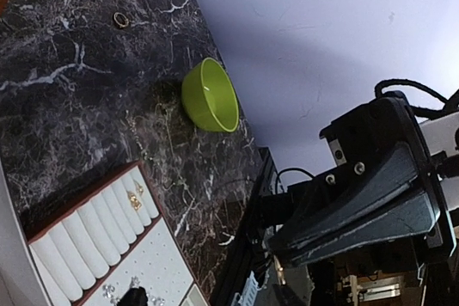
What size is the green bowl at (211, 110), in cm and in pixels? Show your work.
Physical span ≈ 9.4 cm
Edge pixels: (196, 66), (222, 130)
Span in pixels = √((222 - 196)² + (130 - 66)²) = 69 px
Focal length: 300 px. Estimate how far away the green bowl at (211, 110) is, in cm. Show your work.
Distance from the camera = focal length · physical span / span in pixels = 300 · 9.4 / 69 = 40.9 cm
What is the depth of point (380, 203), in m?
0.112
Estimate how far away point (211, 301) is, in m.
0.368
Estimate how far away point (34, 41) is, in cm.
22.3
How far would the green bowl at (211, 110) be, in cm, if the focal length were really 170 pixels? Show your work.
Distance from the camera = focal length · physical span / span in pixels = 170 · 9.4 / 69 = 23.2 cm
